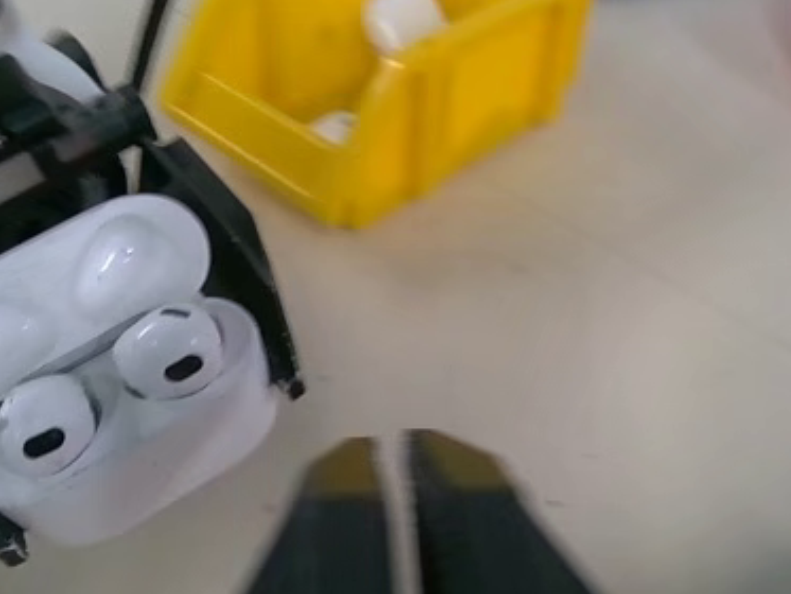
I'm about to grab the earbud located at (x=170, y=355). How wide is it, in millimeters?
I'd say 18 mm.

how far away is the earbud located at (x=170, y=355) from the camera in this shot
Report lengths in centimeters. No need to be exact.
Approximately 15 cm.

